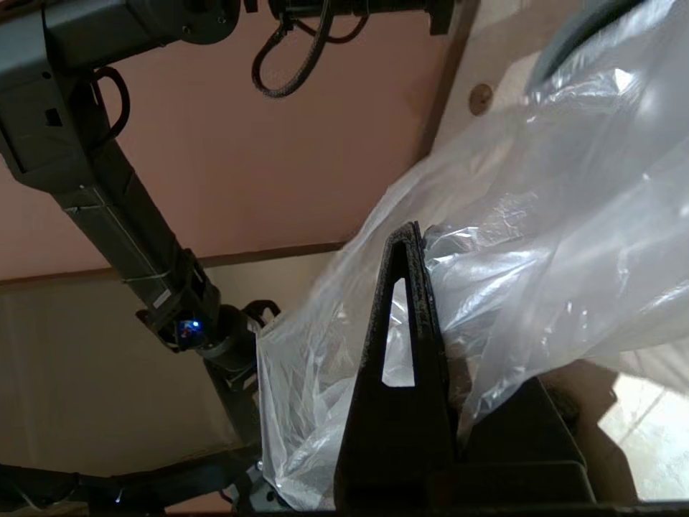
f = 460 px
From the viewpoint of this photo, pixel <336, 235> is 99.7cm away.
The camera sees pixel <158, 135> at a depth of 70.9cm.
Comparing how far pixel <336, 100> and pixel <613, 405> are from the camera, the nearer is pixel <613, 405>.
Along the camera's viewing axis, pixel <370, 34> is 76.1cm out.
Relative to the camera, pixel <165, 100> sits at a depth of 68.4cm.
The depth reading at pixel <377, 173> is 94.9cm.
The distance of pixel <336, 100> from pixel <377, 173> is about 18.8cm.
